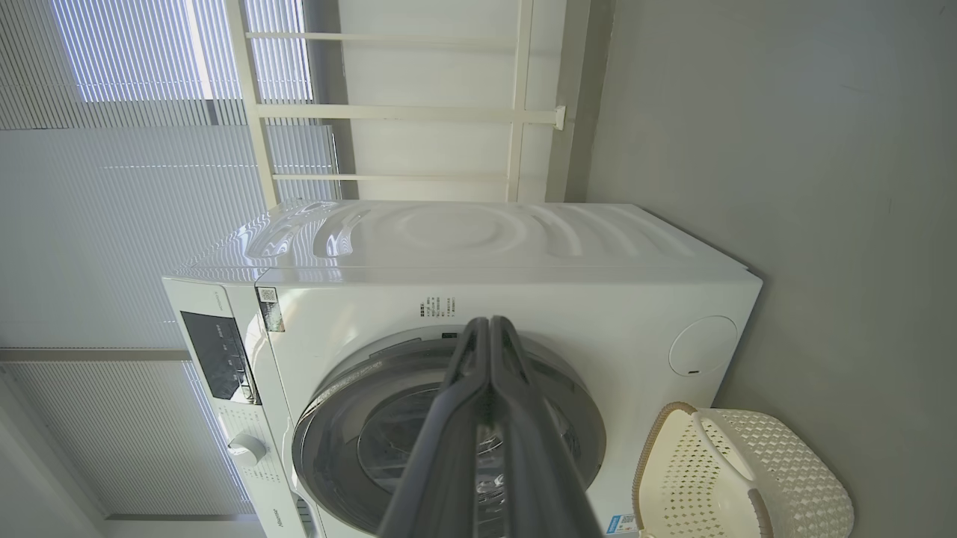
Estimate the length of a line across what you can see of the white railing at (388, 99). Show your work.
Physical span ≈ 77.9 cm
Edges: (244, 103), (525, 96)
Span in pixels = sqrt((525 - 244)^2 + (103 - 96)^2) = 281 px
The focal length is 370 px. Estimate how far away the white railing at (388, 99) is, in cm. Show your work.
Distance from the camera = focal length * physical span / span in pixels = 370 * 77.9 / 281 = 102.6 cm
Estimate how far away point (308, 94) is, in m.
1.064
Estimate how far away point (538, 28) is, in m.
1.072
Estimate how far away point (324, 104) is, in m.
1.063
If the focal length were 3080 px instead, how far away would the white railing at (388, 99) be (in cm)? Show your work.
Distance from the camera = focal length * physical span / span in pixels = 3080 * 77.9 / 281 = 853.9 cm
